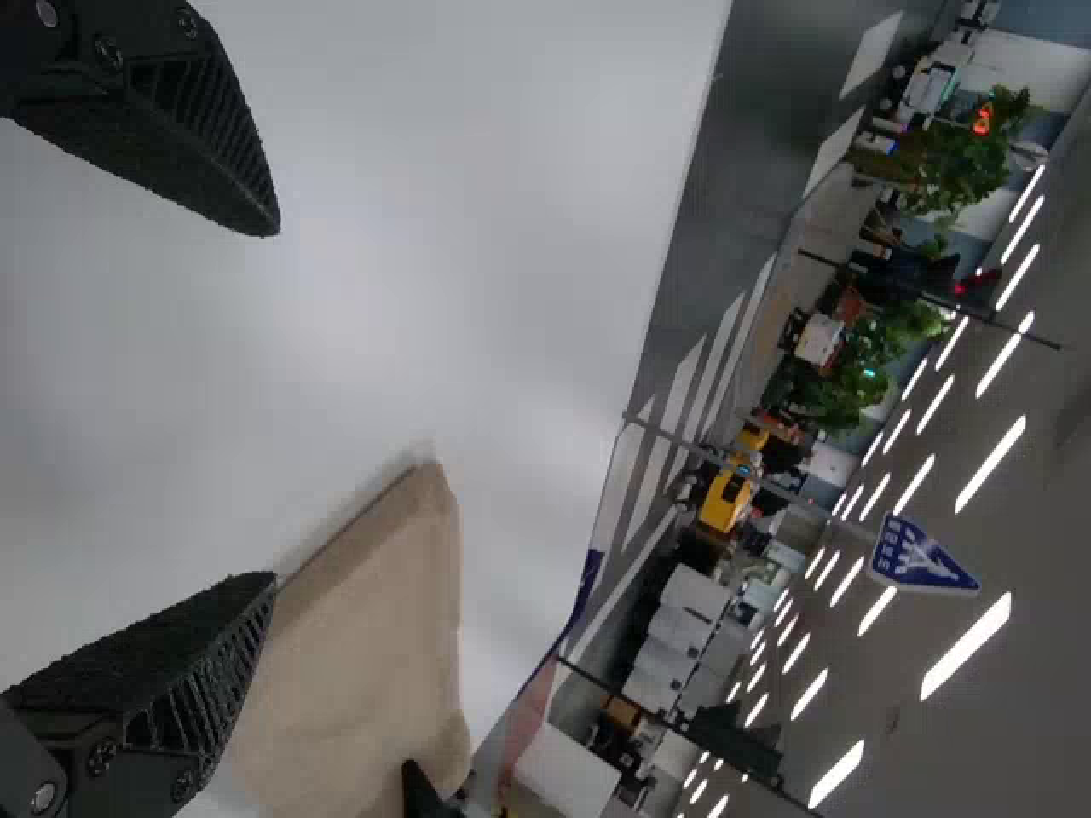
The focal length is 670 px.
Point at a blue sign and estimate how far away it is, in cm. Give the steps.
Location: (911, 561)
Opposite edges: (876, 545), (973, 577)
Size in pixels = √((973 - 876)² + (577 - 545)²) = 102 px
Actual size ≈ 49.7 cm
Depth = focal length × actual size / size in pixels = 670 × 49.7 / 102 = 326.5 cm
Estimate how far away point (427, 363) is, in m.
0.378
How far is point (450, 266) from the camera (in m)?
0.355
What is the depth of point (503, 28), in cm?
30.4
